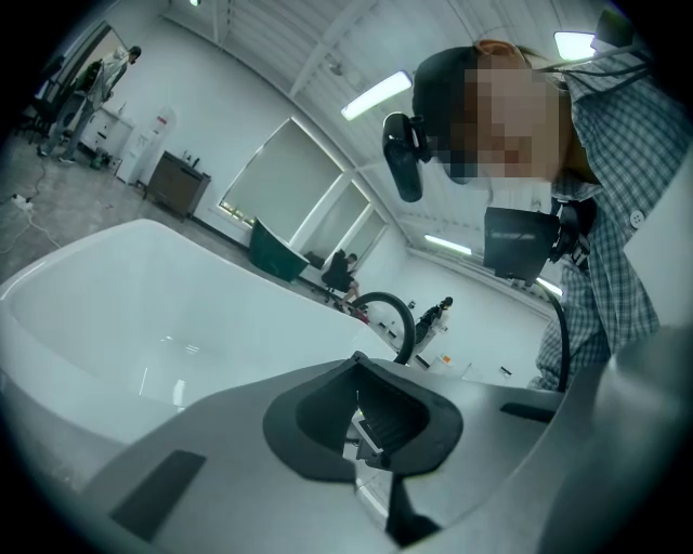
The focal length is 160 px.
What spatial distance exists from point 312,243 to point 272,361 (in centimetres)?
314.2

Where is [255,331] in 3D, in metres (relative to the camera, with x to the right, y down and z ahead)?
(-0.535, 0.312, 0.805)

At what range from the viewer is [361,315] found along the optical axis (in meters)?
2.500

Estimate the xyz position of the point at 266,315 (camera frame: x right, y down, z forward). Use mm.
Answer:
(-468, 221, 834)

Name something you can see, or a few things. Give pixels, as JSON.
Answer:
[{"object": "hose", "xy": [408, 327]}, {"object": "tub", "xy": [130, 303]}]

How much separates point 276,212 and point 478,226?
414.1 cm

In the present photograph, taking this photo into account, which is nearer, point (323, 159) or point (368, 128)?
point (368, 128)

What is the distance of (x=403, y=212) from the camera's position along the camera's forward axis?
4.266 m

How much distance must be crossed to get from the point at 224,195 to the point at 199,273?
2982mm

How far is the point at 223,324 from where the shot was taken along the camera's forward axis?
2.251 feet

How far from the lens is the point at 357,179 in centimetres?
362.9

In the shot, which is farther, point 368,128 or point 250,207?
point 250,207

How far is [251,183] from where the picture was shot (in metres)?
2.653

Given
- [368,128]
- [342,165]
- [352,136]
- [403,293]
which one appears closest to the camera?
[368,128]

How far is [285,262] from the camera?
110.88 inches

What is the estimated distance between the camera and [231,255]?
90.68 inches

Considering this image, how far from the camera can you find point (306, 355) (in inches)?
42.88

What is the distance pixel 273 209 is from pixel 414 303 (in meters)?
4.383
